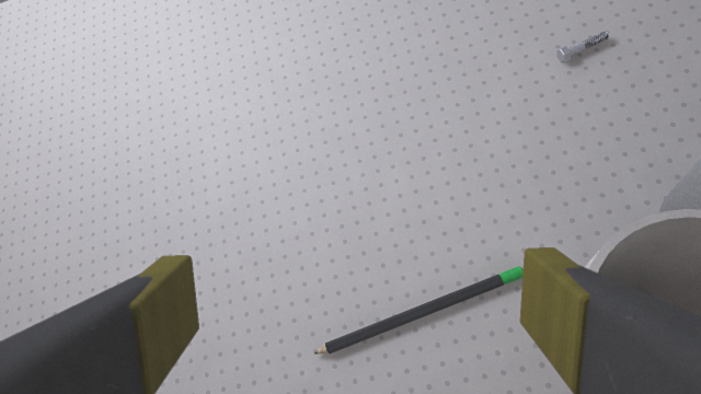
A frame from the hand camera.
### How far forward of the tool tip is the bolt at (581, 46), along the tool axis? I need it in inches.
8.0 in.

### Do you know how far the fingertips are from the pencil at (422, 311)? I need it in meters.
0.164 m.

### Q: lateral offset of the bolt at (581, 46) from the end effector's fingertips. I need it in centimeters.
15.0 cm to the right.

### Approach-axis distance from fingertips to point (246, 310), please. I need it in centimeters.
16.8 cm.

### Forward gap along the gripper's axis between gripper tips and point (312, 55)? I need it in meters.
0.257 m.

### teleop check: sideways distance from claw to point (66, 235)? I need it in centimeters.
22.9 cm to the left.

